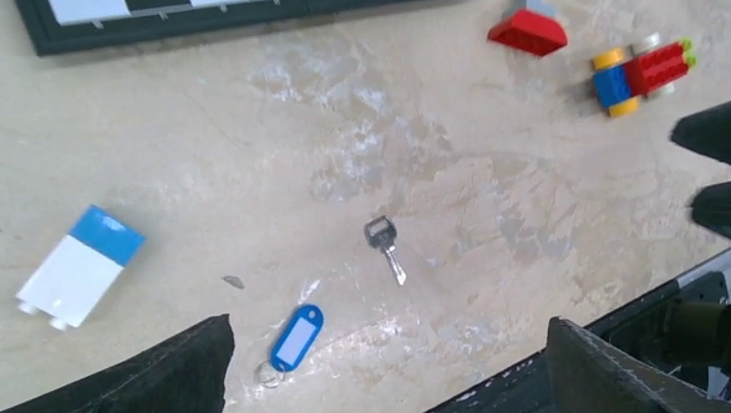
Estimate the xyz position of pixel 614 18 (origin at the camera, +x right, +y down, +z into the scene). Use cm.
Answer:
(25.5, -19.3, 53.3)

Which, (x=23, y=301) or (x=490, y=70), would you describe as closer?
(x=23, y=301)

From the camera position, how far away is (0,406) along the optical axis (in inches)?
11.68

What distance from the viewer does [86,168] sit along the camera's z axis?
1.069 feet

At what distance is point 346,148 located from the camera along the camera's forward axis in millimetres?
395

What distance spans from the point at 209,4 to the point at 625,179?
409mm

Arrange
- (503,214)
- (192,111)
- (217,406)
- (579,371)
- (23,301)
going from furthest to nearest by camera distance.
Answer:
(503,214) → (192,111) → (23,301) → (217,406) → (579,371)

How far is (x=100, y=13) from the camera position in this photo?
318 millimetres

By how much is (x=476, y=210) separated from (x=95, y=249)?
0.275 m

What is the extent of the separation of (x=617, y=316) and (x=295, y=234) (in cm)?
32.8

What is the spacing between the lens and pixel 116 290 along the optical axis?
1.065ft

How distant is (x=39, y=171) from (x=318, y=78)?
0.180 meters

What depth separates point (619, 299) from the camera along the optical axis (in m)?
0.501

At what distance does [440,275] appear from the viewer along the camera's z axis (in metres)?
0.418

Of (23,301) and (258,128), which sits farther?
(258,128)

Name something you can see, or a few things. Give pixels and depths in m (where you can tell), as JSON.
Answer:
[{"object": "blue-and-white block", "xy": [82, 268], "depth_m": 0.290}, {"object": "thin metal keyring", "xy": [272, 372]}, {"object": "white label", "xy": [294, 336], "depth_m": 0.360}]

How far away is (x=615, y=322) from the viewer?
0.491 metres

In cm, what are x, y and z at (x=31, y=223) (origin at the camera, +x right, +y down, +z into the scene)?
(-18.3, 1.0, 31.2)
